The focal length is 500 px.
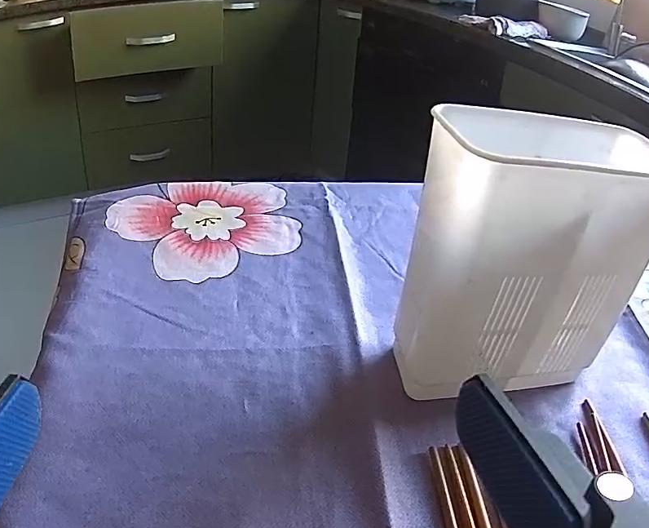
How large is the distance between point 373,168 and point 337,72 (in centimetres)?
36.1

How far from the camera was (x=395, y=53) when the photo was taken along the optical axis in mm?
1329

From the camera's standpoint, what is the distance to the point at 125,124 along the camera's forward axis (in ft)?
5.07

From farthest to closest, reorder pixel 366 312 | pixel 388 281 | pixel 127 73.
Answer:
pixel 127 73, pixel 388 281, pixel 366 312

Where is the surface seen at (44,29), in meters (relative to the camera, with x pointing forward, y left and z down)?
(1.224, 0.826, -0.712)

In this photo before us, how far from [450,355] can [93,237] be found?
0.964 ft

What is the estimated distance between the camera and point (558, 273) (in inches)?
9.28

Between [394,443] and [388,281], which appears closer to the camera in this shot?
[394,443]

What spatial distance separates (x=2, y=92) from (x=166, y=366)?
1.47 metres

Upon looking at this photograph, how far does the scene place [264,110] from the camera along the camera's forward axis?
69.32 inches

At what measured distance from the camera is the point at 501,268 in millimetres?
228

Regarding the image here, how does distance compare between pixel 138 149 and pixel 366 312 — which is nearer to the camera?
pixel 366 312

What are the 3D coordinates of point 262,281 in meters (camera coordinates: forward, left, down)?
(0.363, 0.045, 0.012)

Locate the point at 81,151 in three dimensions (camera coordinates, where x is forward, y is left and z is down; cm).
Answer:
(153.0, 81.8, -38.2)

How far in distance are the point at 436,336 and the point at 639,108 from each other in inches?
30.01

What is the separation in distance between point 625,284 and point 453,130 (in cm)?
14.4

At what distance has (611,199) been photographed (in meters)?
0.21

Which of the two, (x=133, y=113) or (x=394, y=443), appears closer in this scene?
(x=394, y=443)

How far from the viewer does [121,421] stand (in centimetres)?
25.0

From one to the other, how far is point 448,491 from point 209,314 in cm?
18.9

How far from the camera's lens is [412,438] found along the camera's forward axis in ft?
0.87

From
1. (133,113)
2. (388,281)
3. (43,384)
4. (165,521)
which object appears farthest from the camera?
(133,113)

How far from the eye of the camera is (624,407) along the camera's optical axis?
0.29 meters
